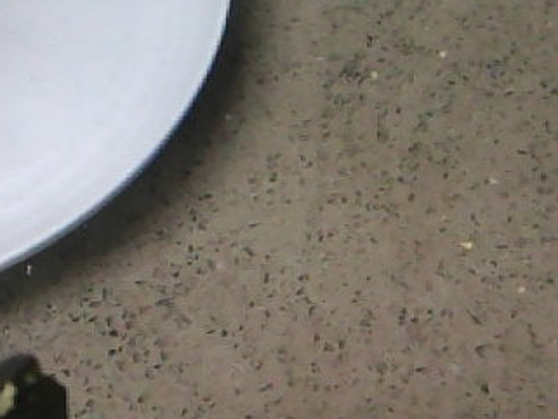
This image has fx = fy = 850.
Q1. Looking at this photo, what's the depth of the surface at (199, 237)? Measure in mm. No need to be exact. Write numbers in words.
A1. Two hundred sixty-three millimetres.

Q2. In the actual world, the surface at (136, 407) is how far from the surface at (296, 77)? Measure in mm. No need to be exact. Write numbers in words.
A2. One hundred nineteen millimetres.

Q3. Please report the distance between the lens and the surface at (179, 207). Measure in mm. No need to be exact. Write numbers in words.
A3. Two hundred sixty-eight millimetres.

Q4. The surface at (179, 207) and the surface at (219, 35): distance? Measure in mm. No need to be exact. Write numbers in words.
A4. Fifty-five millimetres.

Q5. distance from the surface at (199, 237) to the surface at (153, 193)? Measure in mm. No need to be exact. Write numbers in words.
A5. Twenty-one millimetres.

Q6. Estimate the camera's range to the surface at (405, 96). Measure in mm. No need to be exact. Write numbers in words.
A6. Two hundred eighty-four millimetres.

